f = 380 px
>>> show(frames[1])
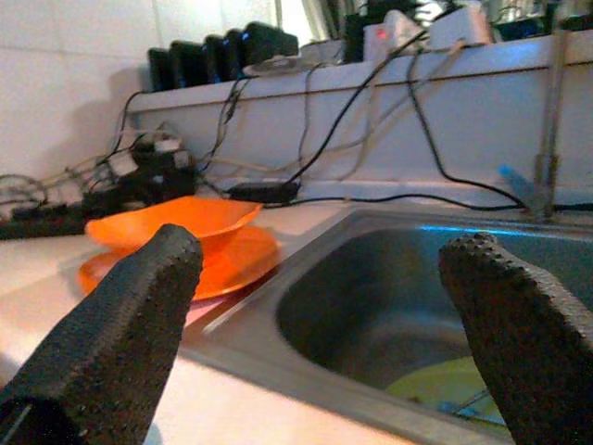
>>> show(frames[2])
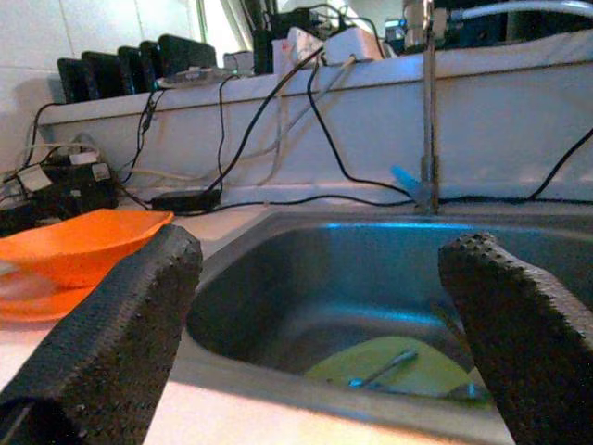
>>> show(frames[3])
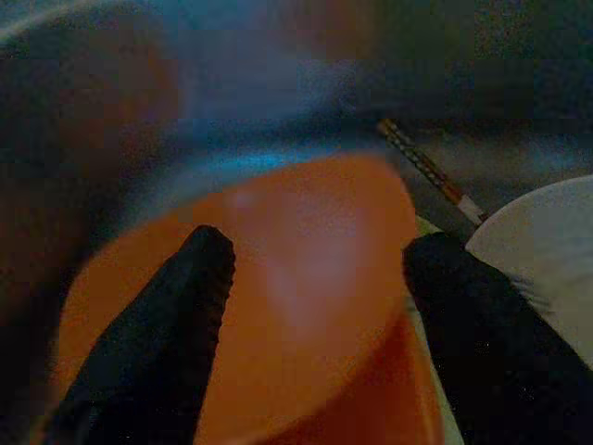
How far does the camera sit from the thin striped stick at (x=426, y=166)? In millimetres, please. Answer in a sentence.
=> The thin striped stick at (x=426, y=166) lies at roughly 311mm from the camera.
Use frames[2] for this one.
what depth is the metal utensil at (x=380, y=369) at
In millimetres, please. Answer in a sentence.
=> From the lens, the metal utensil at (x=380, y=369) is about 509mm away.
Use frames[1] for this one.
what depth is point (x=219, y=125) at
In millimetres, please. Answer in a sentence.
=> Seen from the camera, point (x=219, y=125) lies at a depth of 820mm.
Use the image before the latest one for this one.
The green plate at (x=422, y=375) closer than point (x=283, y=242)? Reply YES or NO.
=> YES
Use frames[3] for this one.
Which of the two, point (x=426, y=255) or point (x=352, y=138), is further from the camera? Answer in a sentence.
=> Of point (x=426, y=255) and point (x=352, y=138), the one with the larger depth is point (x=352, y=138).
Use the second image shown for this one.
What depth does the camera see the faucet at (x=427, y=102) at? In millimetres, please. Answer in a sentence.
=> The distance from the camera to the faucet at (x=427, y=102) is 535mm.
